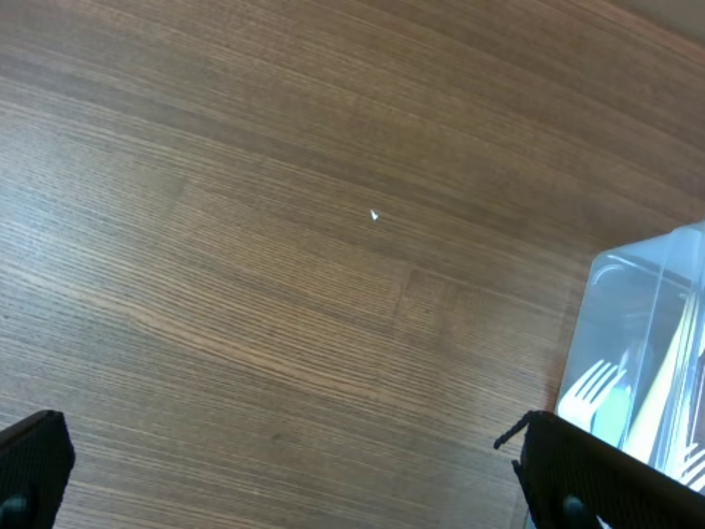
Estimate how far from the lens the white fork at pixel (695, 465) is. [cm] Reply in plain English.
It's roughly 34.6 cm from the lens.
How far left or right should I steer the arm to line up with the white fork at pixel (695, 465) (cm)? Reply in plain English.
29.1 cm right or so.
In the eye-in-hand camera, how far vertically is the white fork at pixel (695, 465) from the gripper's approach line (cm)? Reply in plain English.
Approximately 21.1 cm down.
